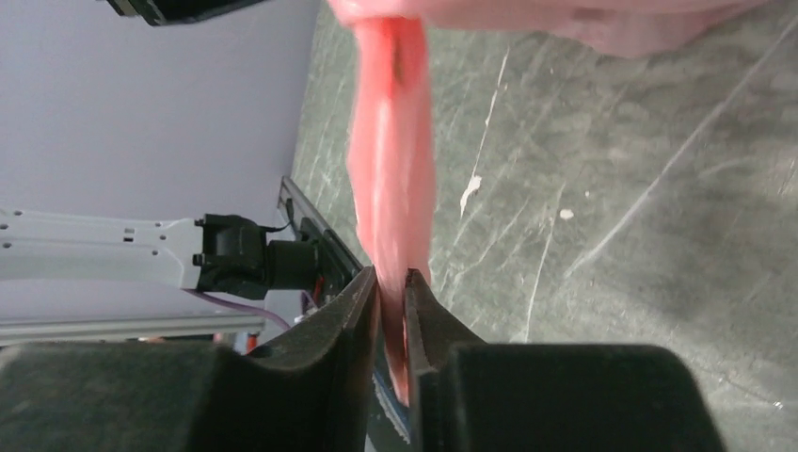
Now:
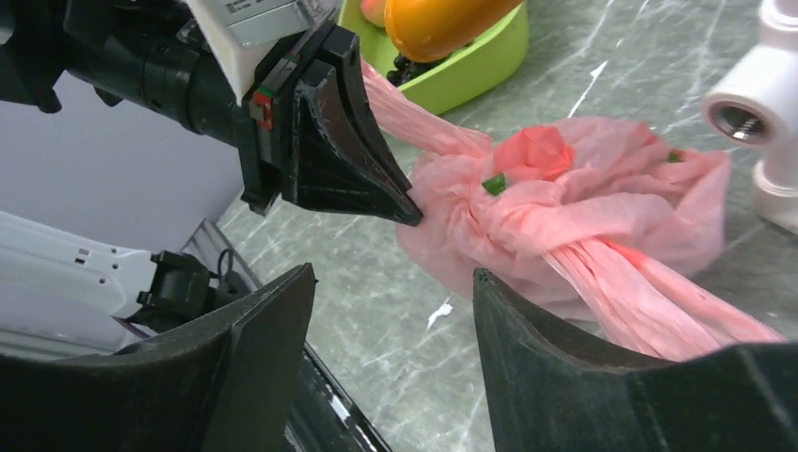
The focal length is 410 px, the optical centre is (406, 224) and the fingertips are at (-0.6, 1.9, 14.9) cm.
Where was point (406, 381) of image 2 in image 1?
[452, 290]
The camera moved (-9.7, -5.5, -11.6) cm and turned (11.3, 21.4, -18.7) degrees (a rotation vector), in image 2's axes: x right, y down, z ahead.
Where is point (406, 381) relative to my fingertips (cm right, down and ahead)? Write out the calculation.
In image 1: (452, 290)
Lens distortion: small
With the camera's turn undone = (452, 290) rotated by (-11.3, -21.4, 18.7) degrees = (256, 367)
Parallax in x = 256 − 406 = -150 px
Pixels from centre = 256 − 406 = -150 px
Depth = (focal length × move right − pixels from centre × move ahead) / parallax = (410 × (-9.7) − (-150) × (-11.6)) / (-150) = (-3977 − 1740) / (-150) = -5717 / (-150) = 38.1 cm
Right of the camera = (x − centre x) × depth / focal length = (406 − 406) × 38.1 / 410 = 0.0 cm
Down from the camera = (y − centre y) × depth / focal length = (381 − 224) × 38.1 / 410 = 14.6 cm
From the fingertips = (right, down, depth) − fingertips = (0.0, 14.6, 38.1) − (-0.6, 1.9, 14.9) = (0.6, 12.7, 23.2) cm
Between the fingers? no
